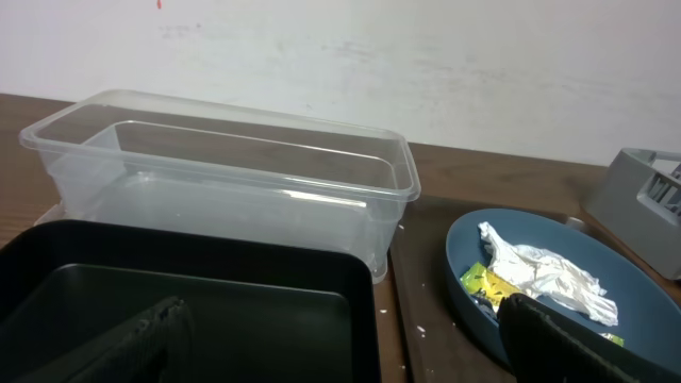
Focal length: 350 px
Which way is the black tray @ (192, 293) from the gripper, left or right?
left
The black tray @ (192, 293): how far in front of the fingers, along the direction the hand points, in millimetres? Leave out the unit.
147
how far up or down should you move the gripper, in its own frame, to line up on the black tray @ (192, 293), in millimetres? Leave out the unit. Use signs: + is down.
128
